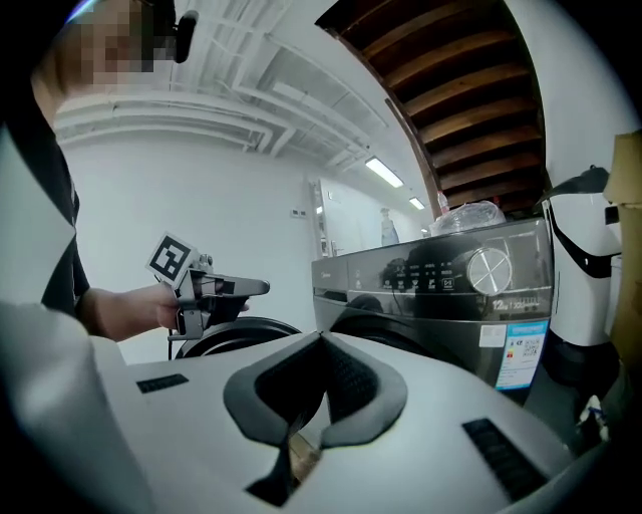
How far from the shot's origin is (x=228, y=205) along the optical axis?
124.0 cm

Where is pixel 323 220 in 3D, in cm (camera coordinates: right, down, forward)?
(0.6, -46.9, 182.8)

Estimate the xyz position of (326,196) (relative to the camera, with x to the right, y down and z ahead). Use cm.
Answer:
(4.6, -81.4, 189.8)

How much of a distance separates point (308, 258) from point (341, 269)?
1.354 meters

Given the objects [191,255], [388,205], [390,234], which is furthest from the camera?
[388,205]

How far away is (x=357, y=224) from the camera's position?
93.64 inches

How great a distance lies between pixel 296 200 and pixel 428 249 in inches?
67.67

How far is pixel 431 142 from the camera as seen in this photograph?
3.092 feet

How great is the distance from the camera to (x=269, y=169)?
1536mm

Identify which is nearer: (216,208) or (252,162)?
(216,208)

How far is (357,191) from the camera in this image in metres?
2.550

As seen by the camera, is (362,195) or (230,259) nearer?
(230,259)

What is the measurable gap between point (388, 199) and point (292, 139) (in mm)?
2633

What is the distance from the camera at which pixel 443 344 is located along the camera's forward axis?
0.189m

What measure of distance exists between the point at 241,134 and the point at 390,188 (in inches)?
123.27

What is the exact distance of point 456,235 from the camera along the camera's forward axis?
182 millimetres

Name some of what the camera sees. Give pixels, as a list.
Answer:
- dial [489, 268]
- door [241, 330]

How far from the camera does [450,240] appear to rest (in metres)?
0.189
